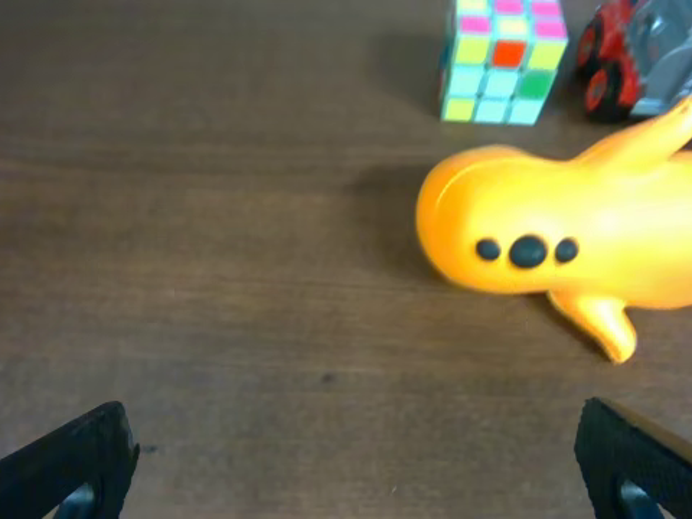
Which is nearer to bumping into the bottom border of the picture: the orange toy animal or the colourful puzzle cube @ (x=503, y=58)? The orange toy animal.
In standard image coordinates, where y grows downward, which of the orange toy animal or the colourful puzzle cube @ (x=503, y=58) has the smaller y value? The colourful puzzle cube.
